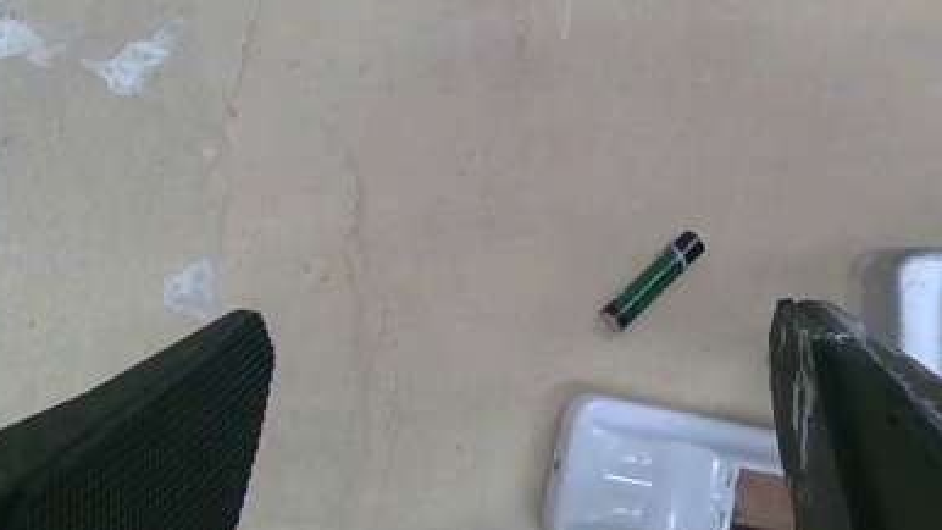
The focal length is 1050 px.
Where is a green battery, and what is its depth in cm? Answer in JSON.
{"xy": [684, 247], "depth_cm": 36.4}
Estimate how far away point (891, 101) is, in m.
0.417
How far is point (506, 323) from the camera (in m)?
0.347
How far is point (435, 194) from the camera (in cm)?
34.3
